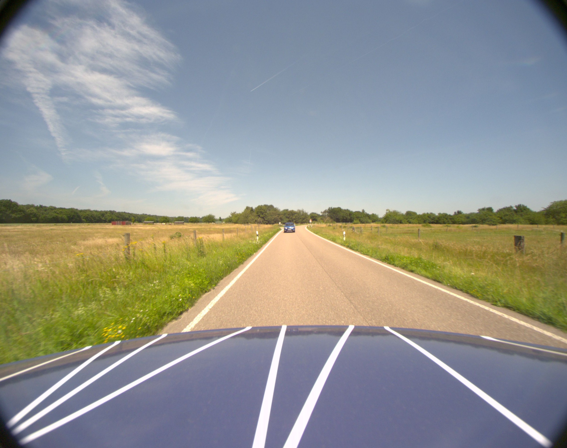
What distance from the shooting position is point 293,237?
2279cm

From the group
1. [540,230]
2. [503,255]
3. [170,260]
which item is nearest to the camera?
[170,260]

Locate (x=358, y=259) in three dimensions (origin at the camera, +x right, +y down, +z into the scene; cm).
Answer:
(352, 161, 950)

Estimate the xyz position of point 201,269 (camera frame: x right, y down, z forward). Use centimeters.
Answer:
(-270, 139, 645)

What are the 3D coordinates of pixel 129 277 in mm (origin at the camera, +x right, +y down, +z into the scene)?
(-4060, 1334, 5215)

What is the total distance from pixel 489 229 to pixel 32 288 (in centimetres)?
6800

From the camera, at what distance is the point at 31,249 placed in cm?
1358

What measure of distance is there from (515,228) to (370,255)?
57280mm

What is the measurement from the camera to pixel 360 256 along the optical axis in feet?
34.5

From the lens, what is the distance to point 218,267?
696cm

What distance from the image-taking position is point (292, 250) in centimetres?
1235

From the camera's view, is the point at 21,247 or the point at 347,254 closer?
the point at 347,254

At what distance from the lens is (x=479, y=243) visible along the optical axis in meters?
18.9

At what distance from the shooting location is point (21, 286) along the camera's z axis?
399 cm

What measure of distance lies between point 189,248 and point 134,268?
166 inches

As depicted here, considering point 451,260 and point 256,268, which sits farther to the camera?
point 451,260

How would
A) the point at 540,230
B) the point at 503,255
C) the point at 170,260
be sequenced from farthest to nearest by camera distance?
the point at 540,230 > the point at 503,255 > the point at 170,260

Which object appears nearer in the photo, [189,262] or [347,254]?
[189,262]

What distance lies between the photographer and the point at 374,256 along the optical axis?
9862 mm

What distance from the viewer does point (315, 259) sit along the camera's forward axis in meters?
9.27

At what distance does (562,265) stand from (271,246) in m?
13.5

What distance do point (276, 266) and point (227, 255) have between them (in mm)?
3022

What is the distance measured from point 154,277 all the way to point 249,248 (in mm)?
5347
